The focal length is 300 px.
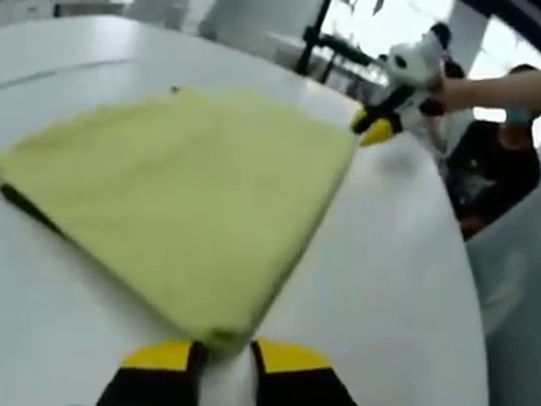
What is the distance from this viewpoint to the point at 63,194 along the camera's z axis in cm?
14.9

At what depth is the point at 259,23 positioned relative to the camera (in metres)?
4.03

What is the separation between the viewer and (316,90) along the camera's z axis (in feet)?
2.30

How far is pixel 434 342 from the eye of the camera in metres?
0.18

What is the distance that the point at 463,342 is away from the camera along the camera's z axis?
0.19 m

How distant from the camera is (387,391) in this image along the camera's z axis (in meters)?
0.14

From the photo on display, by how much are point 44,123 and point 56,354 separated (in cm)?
21.8

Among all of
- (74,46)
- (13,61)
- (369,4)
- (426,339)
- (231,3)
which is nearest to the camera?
(426,339)

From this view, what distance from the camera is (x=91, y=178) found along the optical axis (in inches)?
6.65

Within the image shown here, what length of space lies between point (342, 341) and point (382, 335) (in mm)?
33

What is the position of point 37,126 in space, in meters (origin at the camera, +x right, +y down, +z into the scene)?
(-0.203, -0.072, 0.204)

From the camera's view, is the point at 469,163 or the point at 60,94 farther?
the point at 469,163

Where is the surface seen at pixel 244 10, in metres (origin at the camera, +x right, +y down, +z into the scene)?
(-0.291, -2.957, 3.974)

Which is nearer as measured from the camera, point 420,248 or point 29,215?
point 29,215

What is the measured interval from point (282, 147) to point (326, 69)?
1921mm

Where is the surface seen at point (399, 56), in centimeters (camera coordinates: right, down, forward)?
(18.8, -20.3, 36.3)

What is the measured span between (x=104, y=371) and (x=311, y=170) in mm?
246

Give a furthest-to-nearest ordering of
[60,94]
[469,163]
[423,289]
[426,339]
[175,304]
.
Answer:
[469,163]
[60,94]
[423,289]
[426,339]
[175,304]

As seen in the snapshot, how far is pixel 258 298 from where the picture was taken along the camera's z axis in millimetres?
150

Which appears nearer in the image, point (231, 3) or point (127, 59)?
point (127, 59)

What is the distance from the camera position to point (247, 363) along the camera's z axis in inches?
4.88

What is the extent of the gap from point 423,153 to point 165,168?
62.2 centimetres

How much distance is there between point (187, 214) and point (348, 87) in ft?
7.78
